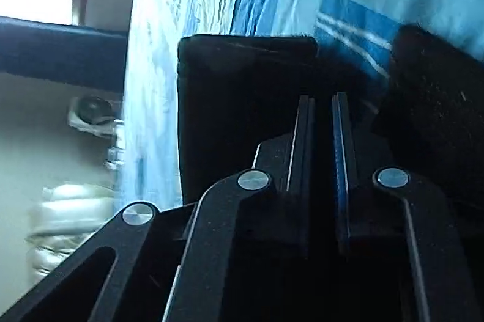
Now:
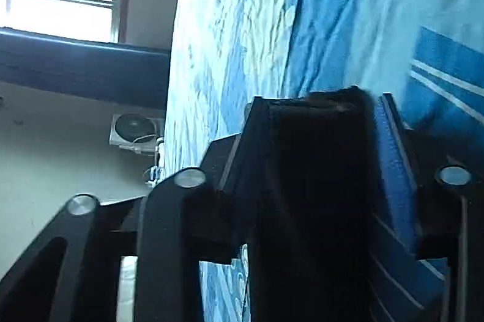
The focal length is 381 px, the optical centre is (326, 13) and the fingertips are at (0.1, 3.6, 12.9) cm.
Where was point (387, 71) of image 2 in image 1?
[300, 24]
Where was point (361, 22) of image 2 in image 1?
out of view
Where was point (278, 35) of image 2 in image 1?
[225, 4]
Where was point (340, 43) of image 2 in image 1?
[270, 6]
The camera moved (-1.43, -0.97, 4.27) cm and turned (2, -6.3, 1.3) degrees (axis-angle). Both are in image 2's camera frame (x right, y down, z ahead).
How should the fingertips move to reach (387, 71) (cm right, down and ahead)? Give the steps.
In image 1: (300, 24)
Lens distortion: small
Without the rotation = (300, 24) rotated by (-2, 6.3, -1.3) degrees = (342, 37)
Parallax in x = 342 - 387 = -45 px
Pixels from centre = 342 - 326 = 16 px
Depth = (focal length * move right - pixels from centre * move ahead) / parallax = (381 * (-1.43) - 16 * 4.27) / (-45) = (-544.83 - 68.32) / (-45) = -613.15 / (-45) = 13.6 cm
Right of the camera = (x - centre x) * depth / focal length = (387 - 326) * 13.6 / 381 = 2.2 cm
Down from the camera = (y - centre y) * depth / focal length = (71 - 13) * 13.6 / 381 = 2.1 cm
From the fingertips = (right, down, depth) - fingertips = (2.2, 2.1, 13.6) - (0.1, 3.6, 12.9) = (2.1, -1.5, 0.7) cm
Would the fingertips close on that exact spot? maybe
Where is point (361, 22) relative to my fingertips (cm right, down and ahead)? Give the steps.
In image 1: out of view, so can't triangulate
Depth by eye: about 16.4 cm
Right of the camera = (x - centre x) * depth / focal length = (361 - 326) * 16.4 / 381 = 1.5 cm
Down from the camera = (y - centre y) * depth / focal length = (22 - 13) * 16.4 / 381 = 0.4 cm
From the fingertips = (right, down, depth) - fingertips = (1.5, 0.4, 16.4) - (0.1, 3.6, 12.9) = (1.4, -3.2, 3.5) cm
Would the fingertips close on that exact spot? no
